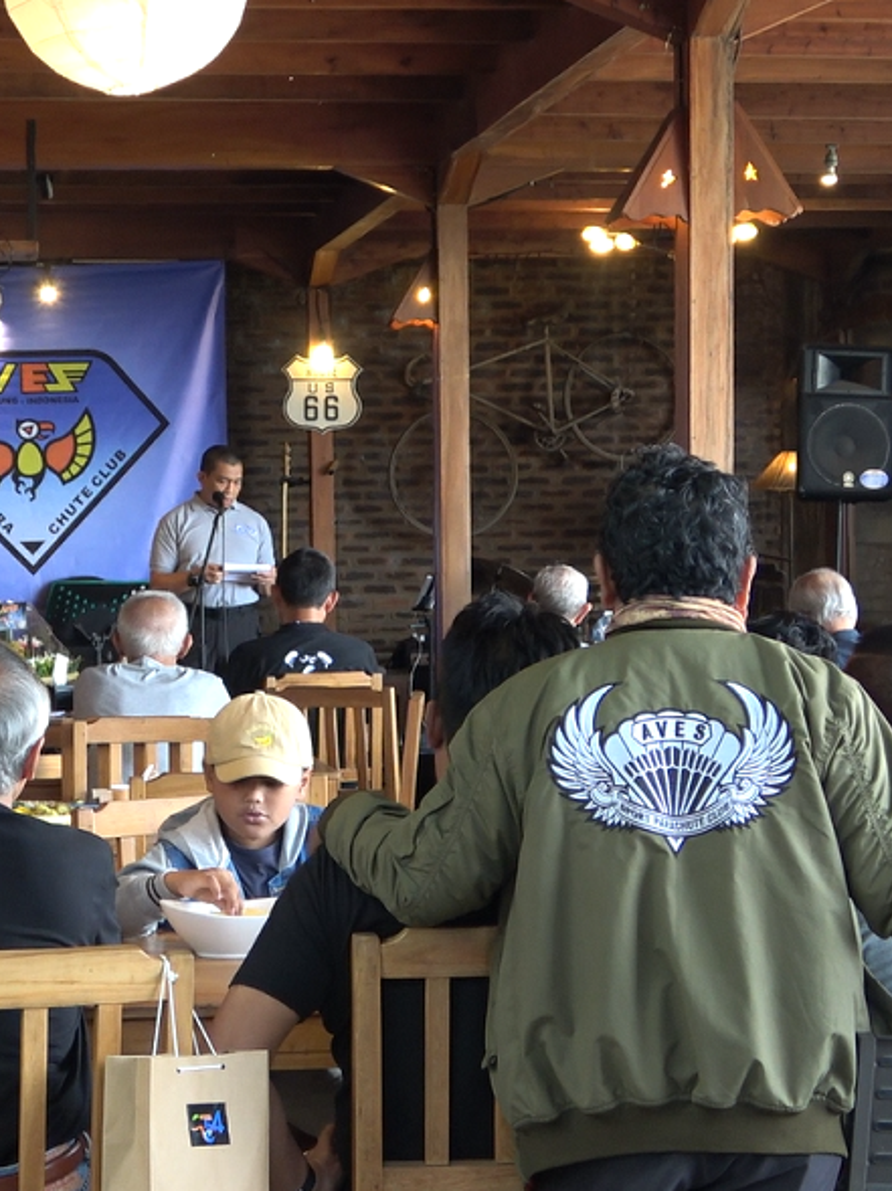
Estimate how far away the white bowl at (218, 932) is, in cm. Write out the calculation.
Edges: (160, 905), (275, 904)
Physical size ≈ 16.4 cm
Apparent size = √((275 − 160)² + (905 − 904)²) = 115 px
Focal length ≈ 1830 px
Depth = focal length × physical size / apparent size = 1830 × 16.4 / 115 = 261.0 cm
